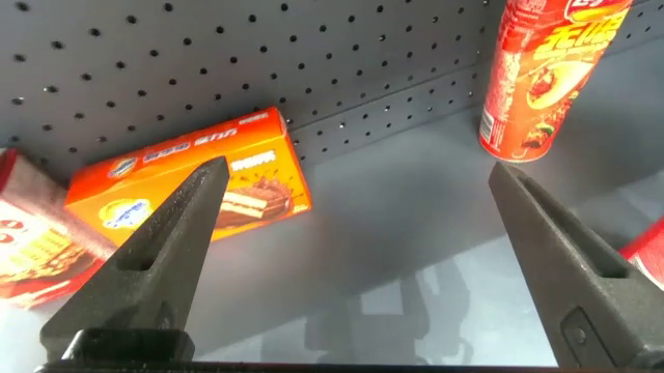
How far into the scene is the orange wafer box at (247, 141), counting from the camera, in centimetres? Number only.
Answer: 26.8
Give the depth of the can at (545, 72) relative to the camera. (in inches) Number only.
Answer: 10.5
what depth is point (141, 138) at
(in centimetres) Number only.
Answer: 28.9
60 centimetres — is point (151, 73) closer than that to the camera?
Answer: yes
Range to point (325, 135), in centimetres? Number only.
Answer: 35.3
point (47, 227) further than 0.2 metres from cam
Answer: yes
